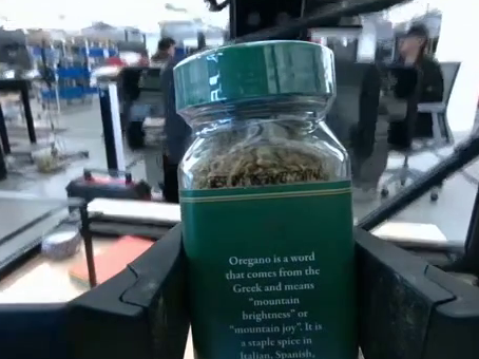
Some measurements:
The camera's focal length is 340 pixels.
**Sideways, where's the green-lidded oregano jar compared to the fingertips?**
5 millimeters to the left

**I'm the arm. In my wrist camera, how far is the green-lidded oregano jar above or below where I'm pointing?**
24 millimeters up

